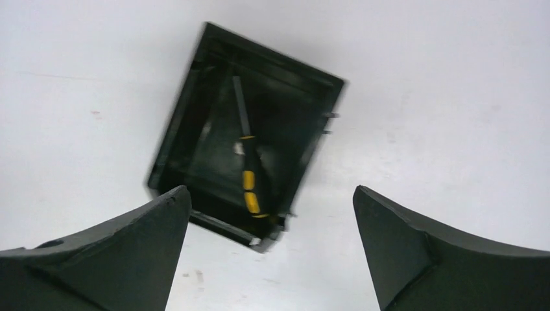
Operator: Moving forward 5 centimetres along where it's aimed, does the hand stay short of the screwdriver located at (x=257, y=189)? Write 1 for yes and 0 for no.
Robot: 1
